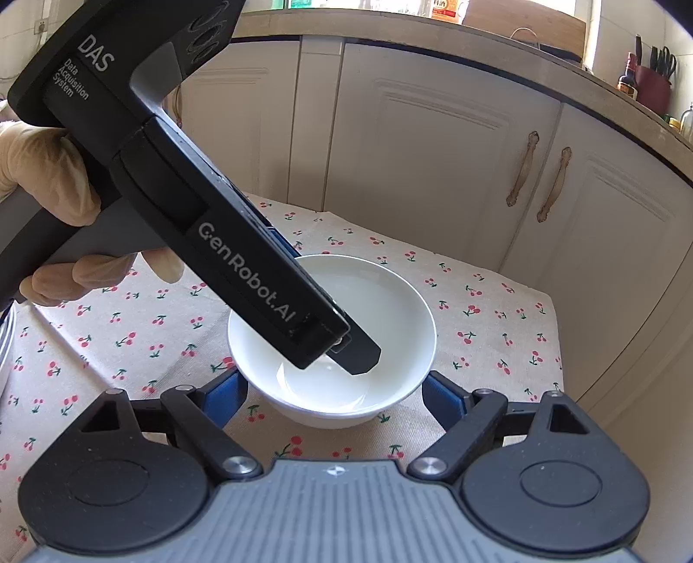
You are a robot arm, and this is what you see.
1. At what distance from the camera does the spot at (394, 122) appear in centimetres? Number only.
49.1
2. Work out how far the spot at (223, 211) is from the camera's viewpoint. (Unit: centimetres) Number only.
7.2
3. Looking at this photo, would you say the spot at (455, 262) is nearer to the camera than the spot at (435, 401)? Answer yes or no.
no
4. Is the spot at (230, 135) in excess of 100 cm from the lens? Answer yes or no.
no
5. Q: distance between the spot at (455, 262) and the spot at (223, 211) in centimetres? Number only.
30.4
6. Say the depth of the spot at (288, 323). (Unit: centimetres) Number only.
8.8
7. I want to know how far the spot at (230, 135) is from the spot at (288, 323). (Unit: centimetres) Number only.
69.9
